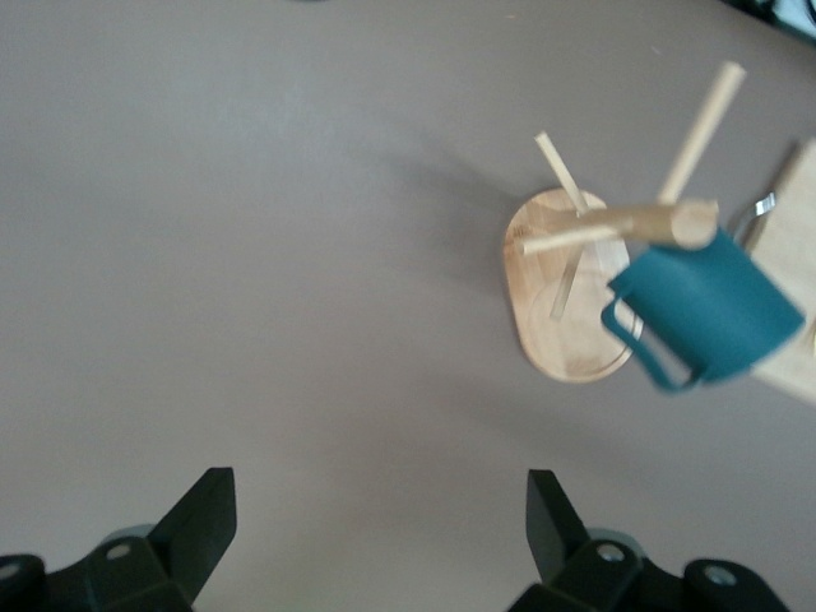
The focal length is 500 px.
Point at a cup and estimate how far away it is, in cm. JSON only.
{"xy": [709, 305], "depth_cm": 30.5}
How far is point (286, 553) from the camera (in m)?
0.623
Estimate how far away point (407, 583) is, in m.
0.626
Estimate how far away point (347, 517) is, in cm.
61.2
